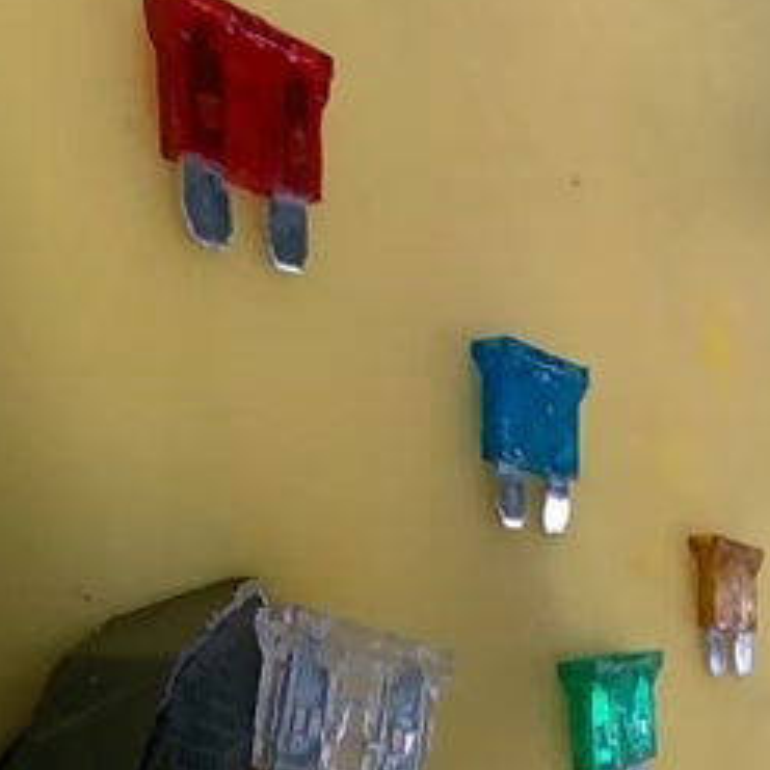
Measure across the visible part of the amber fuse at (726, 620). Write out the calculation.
Actual span ≈ 2.0 cm
Edges: (726, 537), (726, 674)
Span in the image = 674 - 537 = 137 px
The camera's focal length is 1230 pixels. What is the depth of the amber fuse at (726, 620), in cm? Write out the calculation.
Depth = focal length × actual span / span in the image = 1230 × 2.0 / 137 = 18.0 cm
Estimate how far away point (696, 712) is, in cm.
16.7
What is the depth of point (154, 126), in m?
0.10
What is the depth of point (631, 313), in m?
0.17
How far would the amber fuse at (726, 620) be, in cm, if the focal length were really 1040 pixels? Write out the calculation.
Depth = focal length × actual span / span in the image = 1040 × 2.0 / 137 = 15.2 cm
